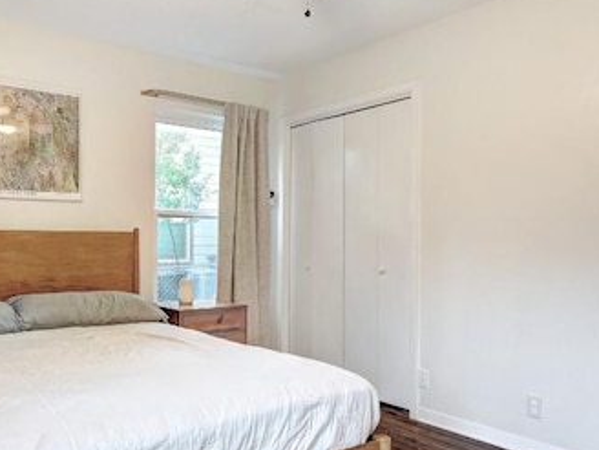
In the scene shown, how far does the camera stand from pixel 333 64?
421 cm

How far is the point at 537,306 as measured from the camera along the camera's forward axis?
10.0 ft

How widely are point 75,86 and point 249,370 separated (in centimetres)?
243

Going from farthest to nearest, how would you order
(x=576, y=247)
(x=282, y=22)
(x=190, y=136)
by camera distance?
1. (x=190, y=136)
2. (x=282, y=22)
3. (x=576, y=247)

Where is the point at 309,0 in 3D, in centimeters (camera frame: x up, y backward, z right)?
(125, -318, 4)

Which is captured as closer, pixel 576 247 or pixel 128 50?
pixel 576 247

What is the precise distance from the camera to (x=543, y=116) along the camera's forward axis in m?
3.09

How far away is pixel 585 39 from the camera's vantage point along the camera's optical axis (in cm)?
294

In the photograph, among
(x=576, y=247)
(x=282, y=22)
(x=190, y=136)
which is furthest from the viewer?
(x=190, y=136)

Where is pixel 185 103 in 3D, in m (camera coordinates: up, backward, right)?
(0.90, -4.06, -0.86)

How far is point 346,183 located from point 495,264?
1.25 m

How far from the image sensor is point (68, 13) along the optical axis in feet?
10.4

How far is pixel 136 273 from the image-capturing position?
364 cm

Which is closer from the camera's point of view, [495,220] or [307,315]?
[495,220]

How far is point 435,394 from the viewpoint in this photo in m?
3.50

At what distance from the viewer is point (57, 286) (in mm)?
3248

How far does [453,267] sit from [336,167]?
1.19m

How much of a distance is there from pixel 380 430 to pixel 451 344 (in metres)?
0.67

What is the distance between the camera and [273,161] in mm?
4618

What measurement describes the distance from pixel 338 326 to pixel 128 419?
276cm

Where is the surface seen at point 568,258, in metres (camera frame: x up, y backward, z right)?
(-0.18, -2.97, 1.33)

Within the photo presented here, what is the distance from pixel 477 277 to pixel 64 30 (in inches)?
116

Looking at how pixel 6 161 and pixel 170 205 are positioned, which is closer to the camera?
pixel 6 161
